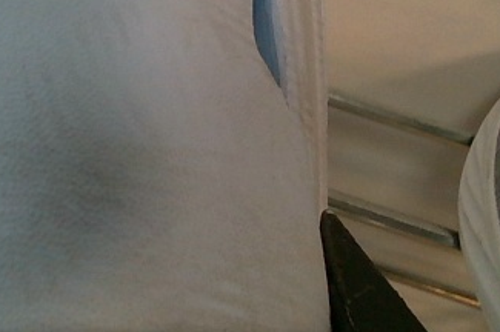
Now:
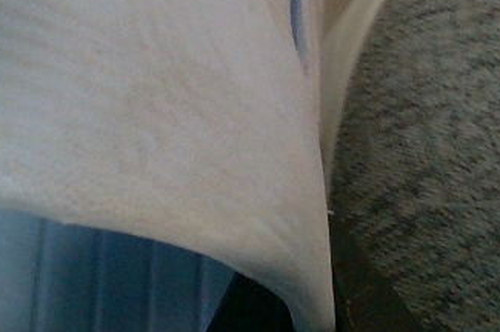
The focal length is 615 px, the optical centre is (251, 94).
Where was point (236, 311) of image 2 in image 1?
on the gripper
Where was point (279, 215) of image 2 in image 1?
moved
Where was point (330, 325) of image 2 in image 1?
on the gripper
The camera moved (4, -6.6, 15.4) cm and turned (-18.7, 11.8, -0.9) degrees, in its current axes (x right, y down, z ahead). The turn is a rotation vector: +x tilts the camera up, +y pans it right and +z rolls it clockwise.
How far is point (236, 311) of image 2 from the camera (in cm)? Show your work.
Same point in image 1: it moves with the camera, so can't triangulate
Estimated depth ≈ 7.0 cm
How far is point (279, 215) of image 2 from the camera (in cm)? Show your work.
Same point in image 1: it moved, so can't triangulate
Estimated depth ≈ 7.2 cm
